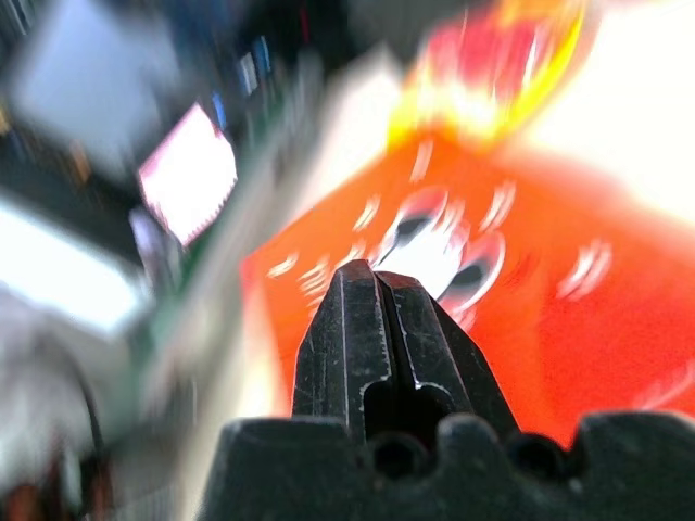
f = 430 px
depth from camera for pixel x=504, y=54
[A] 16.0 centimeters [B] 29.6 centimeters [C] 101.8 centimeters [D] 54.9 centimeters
[B]
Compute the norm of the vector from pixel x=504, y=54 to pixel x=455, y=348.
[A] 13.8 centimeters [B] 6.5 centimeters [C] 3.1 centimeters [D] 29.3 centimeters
[D]
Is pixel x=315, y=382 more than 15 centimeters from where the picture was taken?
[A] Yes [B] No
[B]
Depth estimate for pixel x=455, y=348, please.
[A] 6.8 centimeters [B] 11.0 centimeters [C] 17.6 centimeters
[A]
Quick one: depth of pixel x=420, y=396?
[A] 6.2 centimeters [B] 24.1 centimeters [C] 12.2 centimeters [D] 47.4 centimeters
[A]
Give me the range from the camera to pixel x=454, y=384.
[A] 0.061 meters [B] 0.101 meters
[A]
